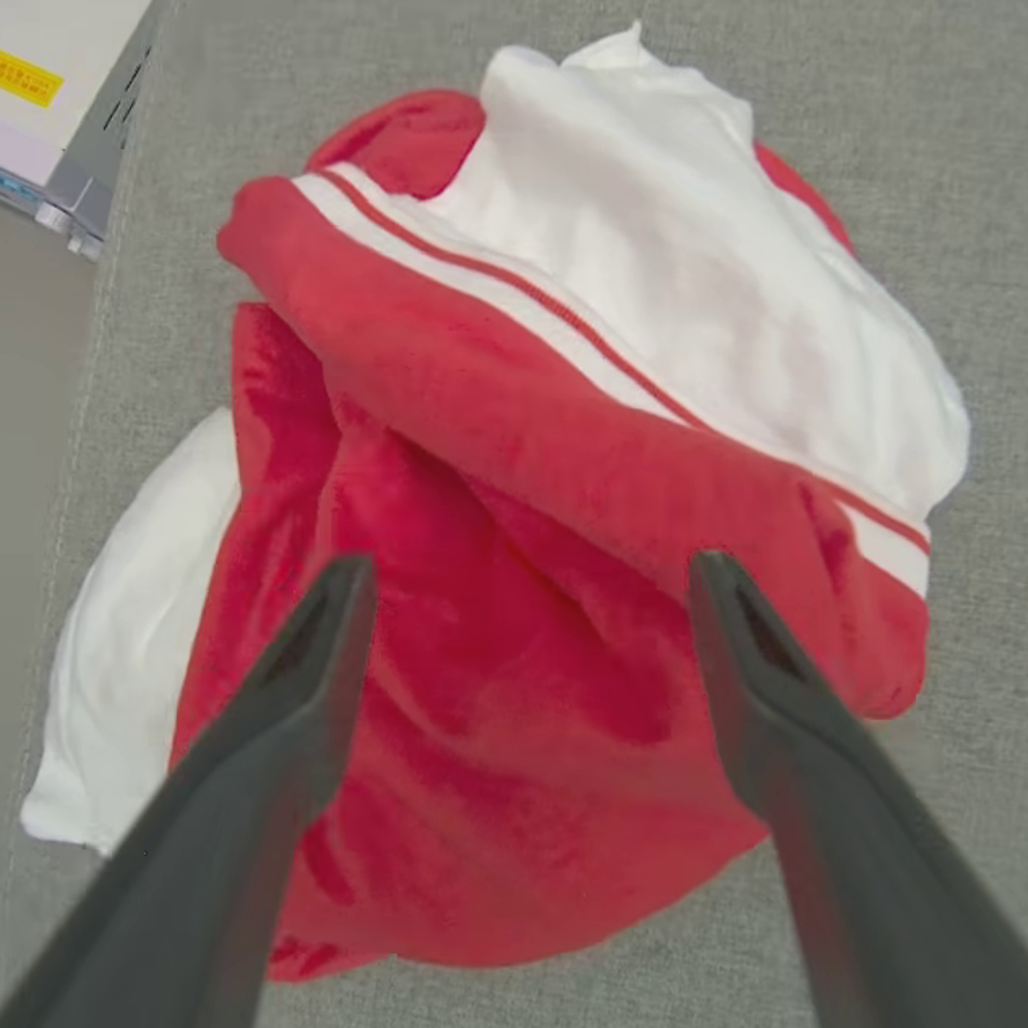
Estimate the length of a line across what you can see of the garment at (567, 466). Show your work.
Real span ≈ 20.1 cm
Endpoints: (372, 961), (718, 87)
Apparent span = √((718 - 372)² + (961 - 87)²) = 940 px
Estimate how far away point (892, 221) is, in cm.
19.8
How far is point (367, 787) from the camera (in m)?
0.15
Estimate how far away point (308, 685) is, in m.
0.08
